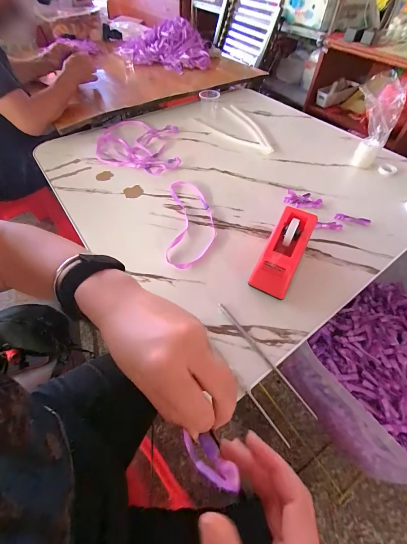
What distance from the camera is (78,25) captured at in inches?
49.98

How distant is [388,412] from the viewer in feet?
1.770

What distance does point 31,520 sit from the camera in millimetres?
189

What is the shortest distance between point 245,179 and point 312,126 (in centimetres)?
37.1

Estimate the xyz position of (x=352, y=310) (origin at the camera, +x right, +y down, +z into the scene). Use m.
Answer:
(0.372, 0.089, 0.674)

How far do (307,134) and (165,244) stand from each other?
63.1cm

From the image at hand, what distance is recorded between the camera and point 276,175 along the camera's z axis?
69.4 cm

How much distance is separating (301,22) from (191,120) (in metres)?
1.332

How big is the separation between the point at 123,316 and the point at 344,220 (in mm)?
507

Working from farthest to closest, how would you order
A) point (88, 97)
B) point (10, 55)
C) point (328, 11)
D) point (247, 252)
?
1. point (328, 11)
2. point (10, 55)
3. point (88, 97)
4. point (247, 252)

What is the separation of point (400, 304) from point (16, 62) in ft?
5.149

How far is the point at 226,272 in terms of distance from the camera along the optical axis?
45.4cm

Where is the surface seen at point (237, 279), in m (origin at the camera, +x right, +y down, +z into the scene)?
(0.057, 0.009, 0.445)

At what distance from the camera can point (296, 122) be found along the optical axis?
796 millimetres

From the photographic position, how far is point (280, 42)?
1.734m

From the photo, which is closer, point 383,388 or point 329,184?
point 383,388

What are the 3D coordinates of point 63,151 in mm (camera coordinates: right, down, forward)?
(-396, -342, 682)

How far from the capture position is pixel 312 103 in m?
1.704

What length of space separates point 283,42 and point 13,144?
6.623 ft

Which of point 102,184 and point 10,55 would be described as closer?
point 102,184

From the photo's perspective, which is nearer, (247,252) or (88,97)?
(247,252)

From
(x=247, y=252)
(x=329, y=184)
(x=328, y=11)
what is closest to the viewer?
(x=247, y=252)

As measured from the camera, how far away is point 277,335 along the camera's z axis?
1.298 feet
